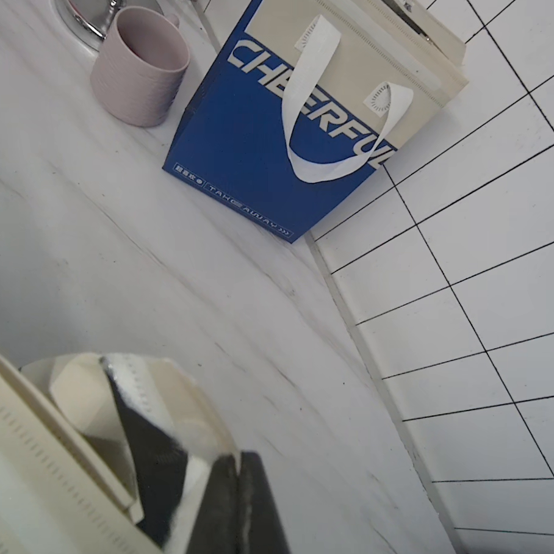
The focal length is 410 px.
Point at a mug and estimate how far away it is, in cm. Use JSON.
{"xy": [137, 74], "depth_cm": 45.1}
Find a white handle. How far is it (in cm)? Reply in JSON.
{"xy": [320, 46], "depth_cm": 35.9}
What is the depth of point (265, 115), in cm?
42.2
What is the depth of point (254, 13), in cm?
36.0
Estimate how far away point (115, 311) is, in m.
0.402
